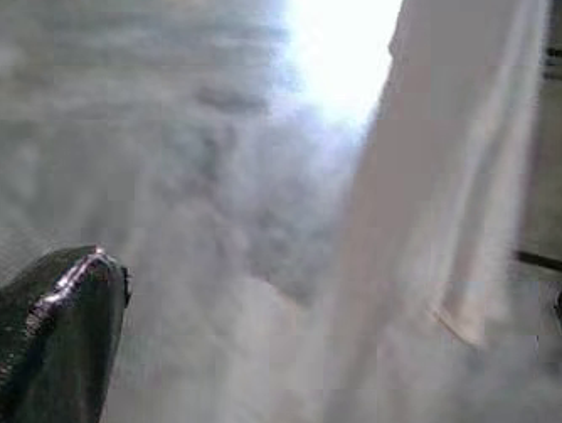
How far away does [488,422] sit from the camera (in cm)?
96.9

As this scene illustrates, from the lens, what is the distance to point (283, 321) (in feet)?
3.564

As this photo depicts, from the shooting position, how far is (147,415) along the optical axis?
37.34 inches

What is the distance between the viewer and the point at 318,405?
97.1 cm

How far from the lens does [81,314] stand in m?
0.080

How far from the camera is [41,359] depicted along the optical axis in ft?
0.219

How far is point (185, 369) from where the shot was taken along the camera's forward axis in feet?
3.301

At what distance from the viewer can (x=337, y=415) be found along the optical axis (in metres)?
0.960

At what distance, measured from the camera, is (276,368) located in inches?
40.09
